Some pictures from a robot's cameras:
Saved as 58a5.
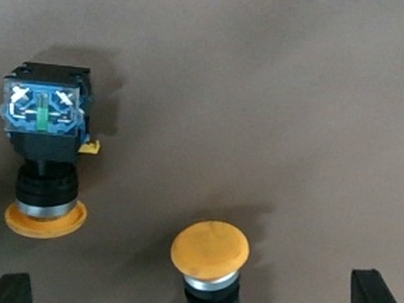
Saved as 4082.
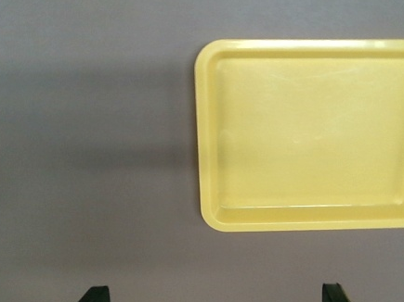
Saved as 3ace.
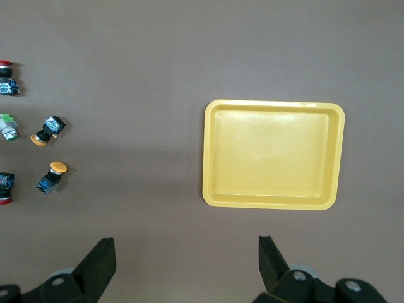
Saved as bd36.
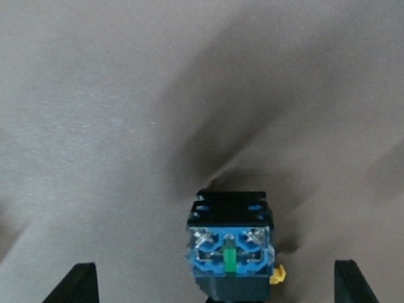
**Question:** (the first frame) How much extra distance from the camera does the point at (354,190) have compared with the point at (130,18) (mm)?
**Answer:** about 40 millimeters

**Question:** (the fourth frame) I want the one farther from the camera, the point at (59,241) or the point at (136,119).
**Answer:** the point at (59,241)

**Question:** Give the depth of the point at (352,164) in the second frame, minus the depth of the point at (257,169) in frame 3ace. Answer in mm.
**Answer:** -124 millimeters

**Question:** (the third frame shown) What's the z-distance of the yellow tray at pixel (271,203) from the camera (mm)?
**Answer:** about 612 millimeters

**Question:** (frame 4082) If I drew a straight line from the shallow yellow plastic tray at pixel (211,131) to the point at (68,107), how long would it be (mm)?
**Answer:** about 194 millimeters

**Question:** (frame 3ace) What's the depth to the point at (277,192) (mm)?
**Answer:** about 633 millimeters

